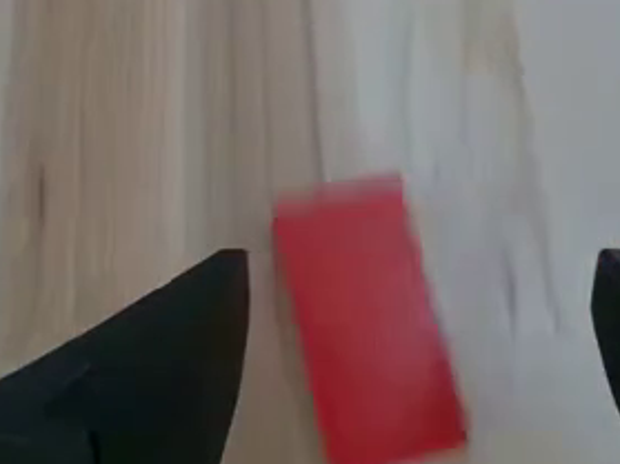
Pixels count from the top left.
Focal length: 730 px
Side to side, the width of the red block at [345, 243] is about 0.028m.
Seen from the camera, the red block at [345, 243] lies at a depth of 0.158m.
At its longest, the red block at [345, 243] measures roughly 0.059m.
